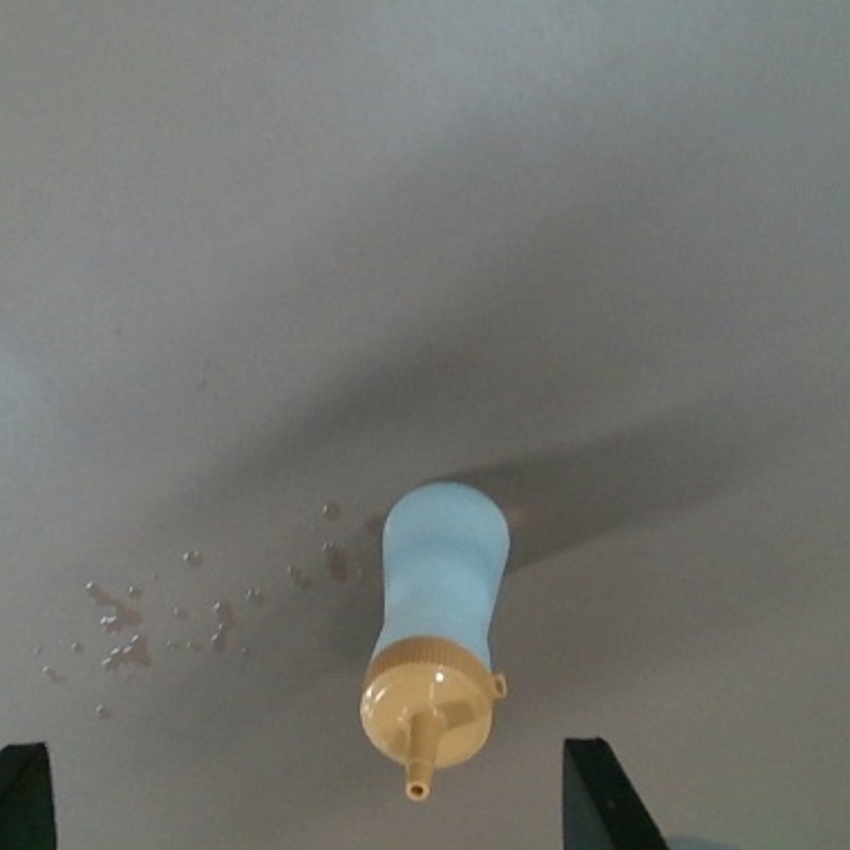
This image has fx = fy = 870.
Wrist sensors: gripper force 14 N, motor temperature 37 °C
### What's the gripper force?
14 N

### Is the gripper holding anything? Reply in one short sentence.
No, the gripper isn't holding or touching anything.

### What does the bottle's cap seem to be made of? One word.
Plastic

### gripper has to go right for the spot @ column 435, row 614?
yes

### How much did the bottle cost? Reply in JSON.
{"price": null, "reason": "can't tell from the photo"}

